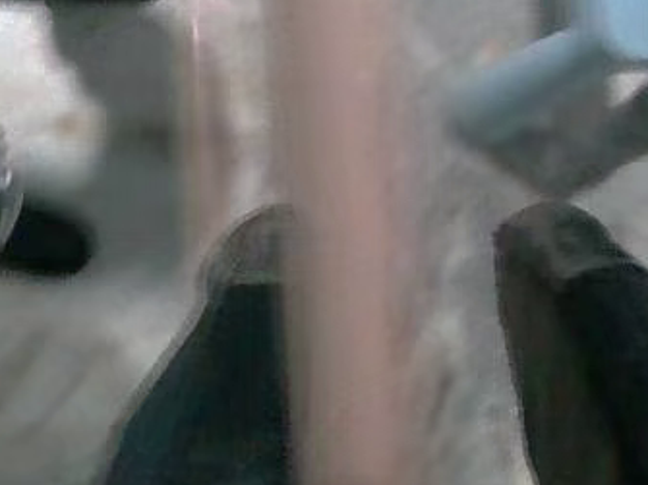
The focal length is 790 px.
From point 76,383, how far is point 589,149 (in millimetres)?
599

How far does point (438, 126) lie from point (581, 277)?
788mm

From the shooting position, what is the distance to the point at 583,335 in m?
0.067

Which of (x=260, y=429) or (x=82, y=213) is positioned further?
(x=82, y=213)

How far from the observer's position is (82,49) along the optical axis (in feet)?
2.473

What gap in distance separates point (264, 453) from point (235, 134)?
739 millimetres

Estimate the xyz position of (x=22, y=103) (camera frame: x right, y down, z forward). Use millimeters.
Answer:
(-287, -133, 745)

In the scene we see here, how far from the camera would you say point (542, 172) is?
2.836 feet

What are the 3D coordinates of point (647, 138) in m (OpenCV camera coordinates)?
(0.376, -0.121, 0.883)

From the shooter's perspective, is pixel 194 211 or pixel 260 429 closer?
pixel 260 429

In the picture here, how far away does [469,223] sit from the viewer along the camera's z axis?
850mm

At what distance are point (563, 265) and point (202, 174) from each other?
0.721m

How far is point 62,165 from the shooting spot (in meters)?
0.753

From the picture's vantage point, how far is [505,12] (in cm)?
85.5

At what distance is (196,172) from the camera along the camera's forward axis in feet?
2.548

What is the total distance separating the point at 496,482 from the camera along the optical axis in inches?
33.62

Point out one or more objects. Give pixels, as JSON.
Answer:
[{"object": "blurred hanger", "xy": [325, 215]}]
